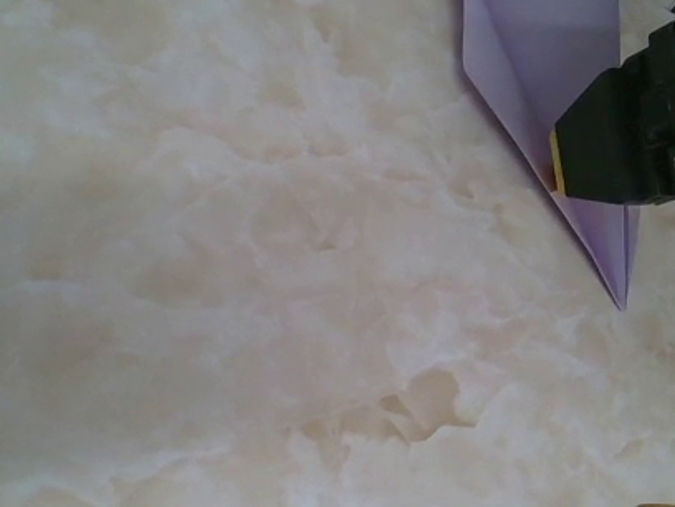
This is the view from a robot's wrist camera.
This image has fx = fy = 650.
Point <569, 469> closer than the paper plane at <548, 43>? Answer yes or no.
Yes.
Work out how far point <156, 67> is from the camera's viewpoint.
26.6 cm.
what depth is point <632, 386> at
32.6 cm.
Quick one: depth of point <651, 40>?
26.9 cm.
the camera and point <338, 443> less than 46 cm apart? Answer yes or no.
Yes.
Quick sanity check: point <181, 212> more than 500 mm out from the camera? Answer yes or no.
No.
